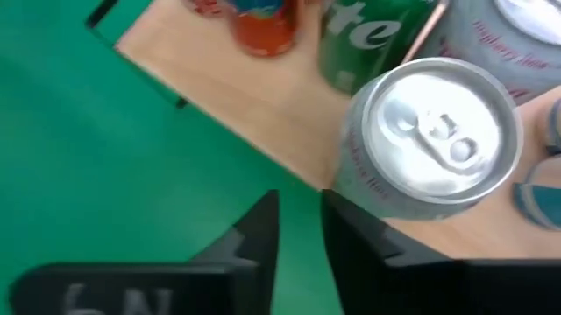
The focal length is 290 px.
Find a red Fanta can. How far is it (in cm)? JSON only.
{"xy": [264, 21], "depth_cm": 19.3}
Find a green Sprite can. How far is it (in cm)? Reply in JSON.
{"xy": [372, 30], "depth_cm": 14.5}
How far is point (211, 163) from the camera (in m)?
0.384
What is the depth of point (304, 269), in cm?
34.7
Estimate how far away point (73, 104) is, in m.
0.416
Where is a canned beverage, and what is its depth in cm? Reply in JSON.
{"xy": [431, 148], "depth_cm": 9.6}
